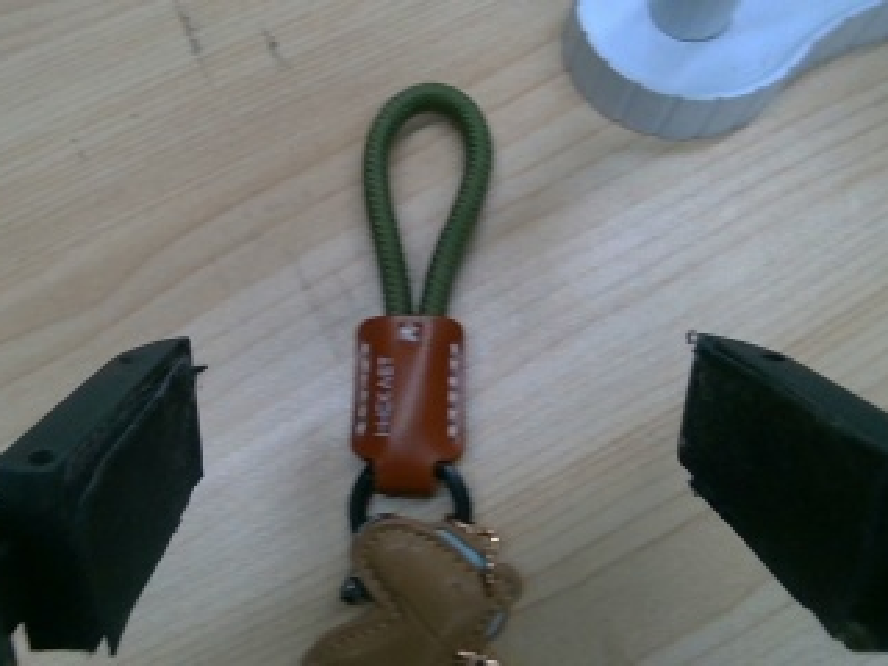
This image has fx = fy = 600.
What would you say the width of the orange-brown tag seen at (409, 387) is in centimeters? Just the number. 2.4
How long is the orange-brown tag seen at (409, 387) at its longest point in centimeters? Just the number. 4.0
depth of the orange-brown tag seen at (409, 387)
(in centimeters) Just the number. 13.7
